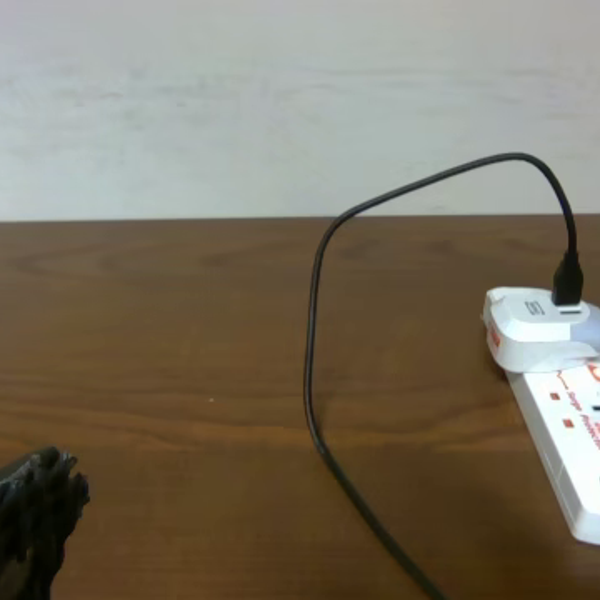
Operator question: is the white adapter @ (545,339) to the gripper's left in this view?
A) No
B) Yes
A
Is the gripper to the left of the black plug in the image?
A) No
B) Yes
B
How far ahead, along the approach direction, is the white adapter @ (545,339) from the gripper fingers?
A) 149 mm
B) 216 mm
B
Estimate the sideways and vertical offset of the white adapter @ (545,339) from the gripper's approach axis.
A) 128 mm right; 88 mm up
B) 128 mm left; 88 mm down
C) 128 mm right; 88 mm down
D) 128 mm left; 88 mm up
C
